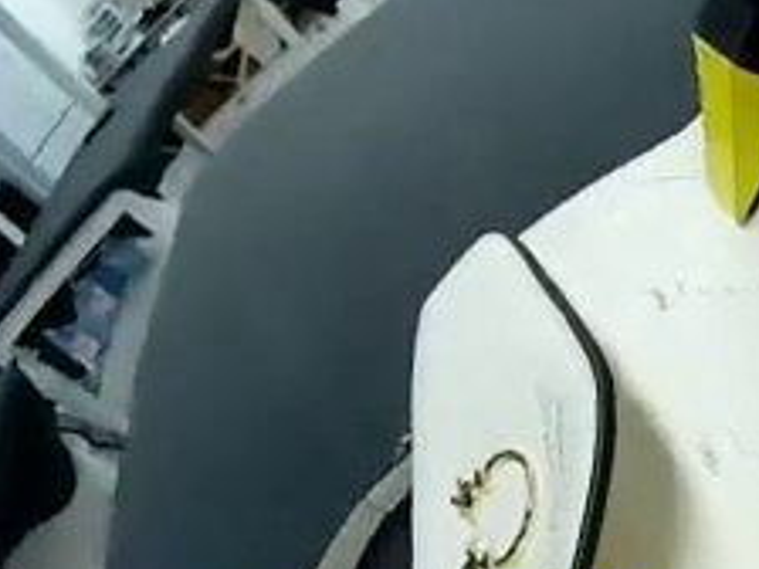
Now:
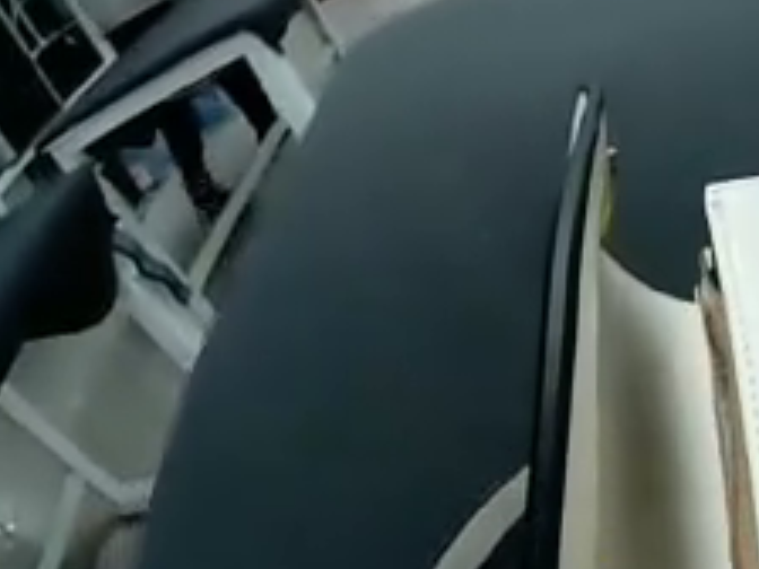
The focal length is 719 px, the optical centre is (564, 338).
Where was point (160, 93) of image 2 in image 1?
[64, 270]
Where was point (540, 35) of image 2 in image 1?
[330, 123]
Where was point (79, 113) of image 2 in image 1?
[3, 307]
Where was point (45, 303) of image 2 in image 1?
[13, 501]
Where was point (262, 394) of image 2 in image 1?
[159, 539]
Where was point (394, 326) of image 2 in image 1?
[240, 448]
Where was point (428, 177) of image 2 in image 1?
[252, 297]
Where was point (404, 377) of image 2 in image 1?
[251, 492]
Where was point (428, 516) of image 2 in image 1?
out of view
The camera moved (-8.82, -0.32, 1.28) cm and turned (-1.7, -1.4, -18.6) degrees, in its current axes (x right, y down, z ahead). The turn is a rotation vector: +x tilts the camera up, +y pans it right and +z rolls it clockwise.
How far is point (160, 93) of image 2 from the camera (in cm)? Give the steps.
Same point in image 1: (64, 270)
Lens distortion: too large to triangulate
Depth by eye ≈ 123.3 cm
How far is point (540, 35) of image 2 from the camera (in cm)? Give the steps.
Same point in image 1: (330, 123)
Lens distortion: too large to triangulate
Depth by eye ≈ 51.8 cm
